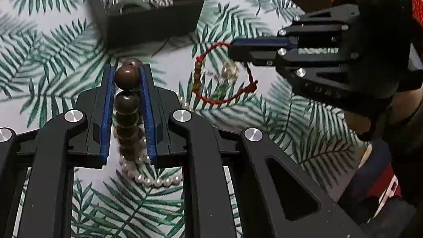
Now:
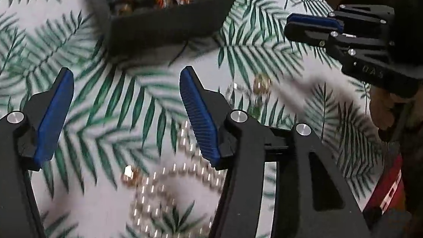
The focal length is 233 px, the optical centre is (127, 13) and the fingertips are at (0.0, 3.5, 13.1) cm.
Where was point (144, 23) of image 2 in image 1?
[131, 22]
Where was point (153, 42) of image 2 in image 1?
[141, 39]
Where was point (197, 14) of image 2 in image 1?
[172, 16]
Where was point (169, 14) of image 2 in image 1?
[150, 15]
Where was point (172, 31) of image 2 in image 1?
[154, 29]
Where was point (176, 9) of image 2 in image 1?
[156, 11]
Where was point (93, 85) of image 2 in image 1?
[94, 68]
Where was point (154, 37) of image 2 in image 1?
[141, 35]
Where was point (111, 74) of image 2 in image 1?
[108, 61]
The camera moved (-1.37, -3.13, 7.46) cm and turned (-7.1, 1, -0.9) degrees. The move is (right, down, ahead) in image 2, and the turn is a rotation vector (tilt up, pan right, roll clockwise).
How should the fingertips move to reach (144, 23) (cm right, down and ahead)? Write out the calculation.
In image 1: (131, 22)
Lens distortion: small
Without the rotation = (131, 22) rotated by (7.1, -1, 0.9) degrees = (127, -7)
Disparity in y = -7 − 23 = -30 px
Pixels from centre = -7 − 13 = -20 px
Depth = (focal length × move down − pixels from centre × move ahead) / disparity = (233 × (-3.13) − (-20) × 7.46) / (-30) = (-729.29 − (-149.2)) / (-30) = -580.09 / (-30) = 19.3 cm
Right of the camera = (x − centre x) × depth / focal length = (144 − 127) × 19.3 / 233 = 1.4 cm
Down from the camera = (y − centre y) × depth / focal length = (23 − 13) × 19.3 / 233 = 0.8 cm
From the fingertips = (right, down, depth) − fingertips = (1.4, 0.8, 19.3) − (0.0, 3.5, 13.1) = (1.4, -2.7, 6.2) cm
Would the fingertips close on that exact spot? no
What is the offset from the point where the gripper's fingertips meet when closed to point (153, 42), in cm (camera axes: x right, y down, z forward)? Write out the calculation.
In image 1: (141, 39)
Lens distortion: small
Without the rotation = (141, 39) rotated by (7.1, -1, 0.9) degrees = (137, 10)
Disparity in y = 10 − 42 = -32 px
Pixels from centre = 10 − 13 = -3 px
Depth = (focal length × move down − pixels from centre × move ahead) / disparity = (233 × (-3.13) − (-3) × 7.46) / (-32) = (-729.29 − (-22.38)) / (-32) = -706.91 / (-32) = 22.1 cm
Right of the camera = (x − centre x) × depth / focal length = (153 − 127) × 22.1 / 233 = 2.5 cm
Down from the camera = (y − centre y) × depth / focal length = (42 − 13) × 22.1 / 233 = 2.8 cm
From the fingertips = (right, down, depth) − fingertips = (2.5, 2.8, 22.1) − (0.0, 3.5, 13.1) = (2.5, -0.7, 9.0) cm
Would the fingertips close on that exact spot? no
